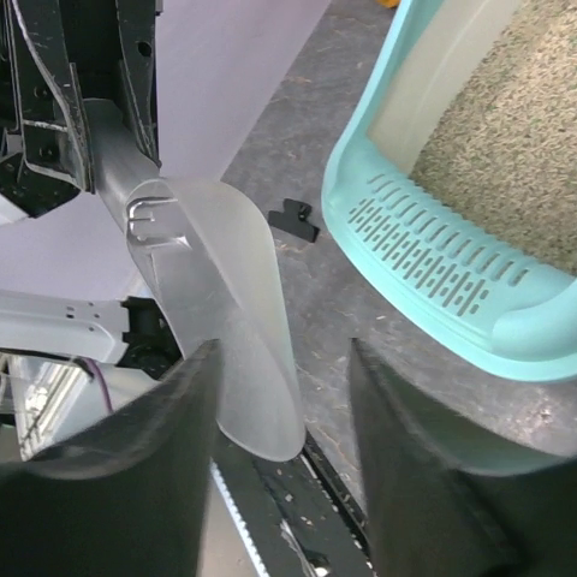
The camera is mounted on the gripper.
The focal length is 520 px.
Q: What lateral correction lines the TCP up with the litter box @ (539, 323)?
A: Right by 0.156 meters.
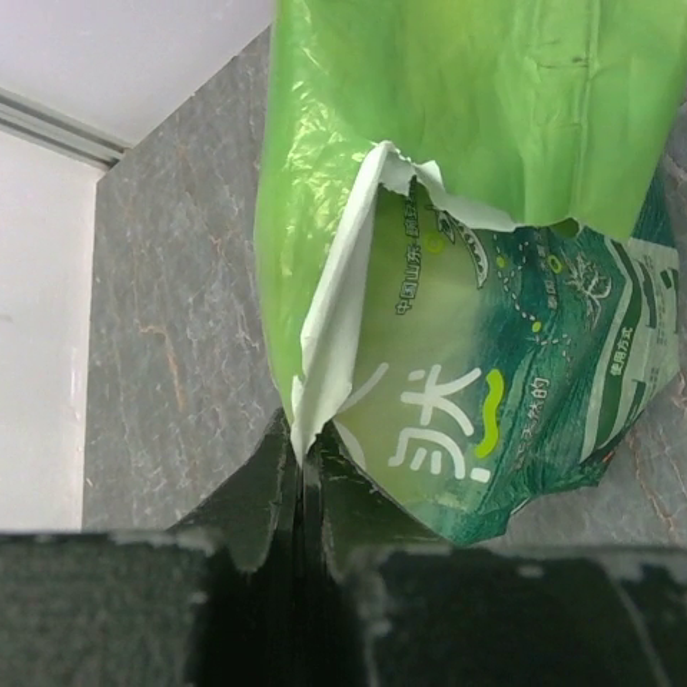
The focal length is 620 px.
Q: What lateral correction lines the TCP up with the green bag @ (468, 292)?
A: Right by 0.040 meters.
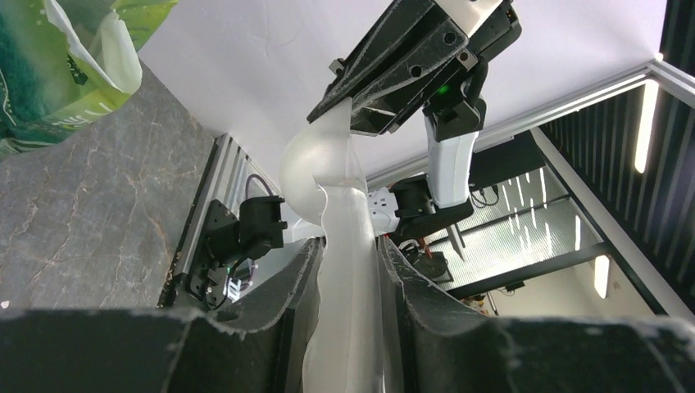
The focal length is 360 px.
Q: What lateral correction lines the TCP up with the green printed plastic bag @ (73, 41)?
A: Left by 0.189 meters.
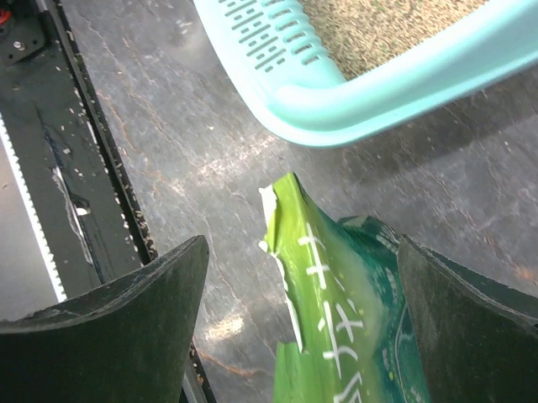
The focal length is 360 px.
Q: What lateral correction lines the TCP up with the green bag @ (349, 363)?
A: Right by 0.026 meters.
